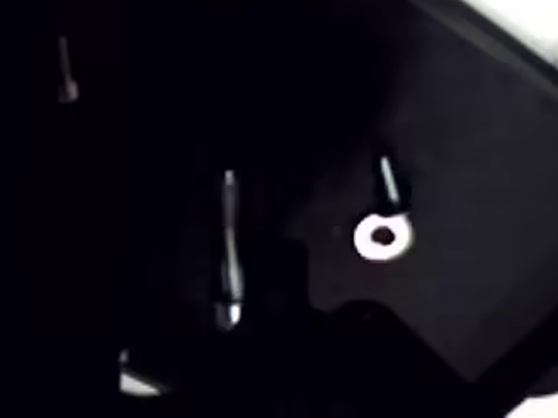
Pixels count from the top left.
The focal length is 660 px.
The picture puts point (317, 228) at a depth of 7 inches.
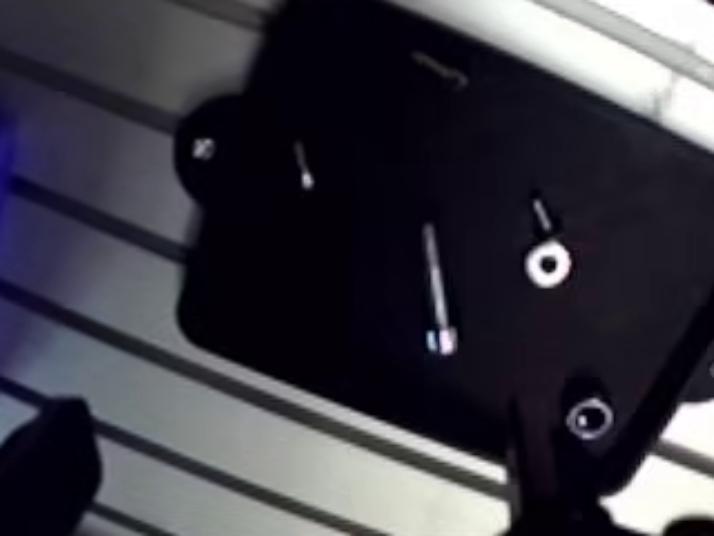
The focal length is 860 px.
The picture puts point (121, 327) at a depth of 14 inches.
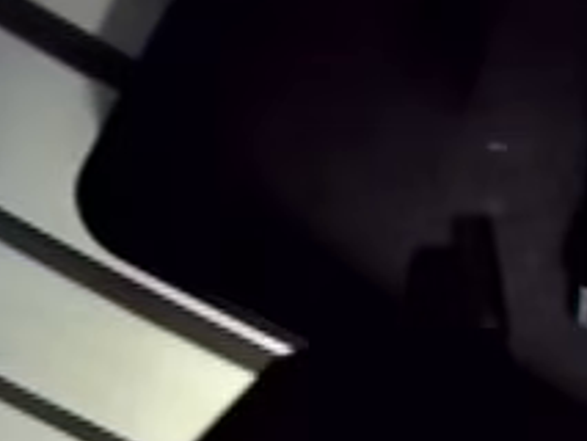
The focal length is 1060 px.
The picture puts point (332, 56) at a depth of 8 inches.
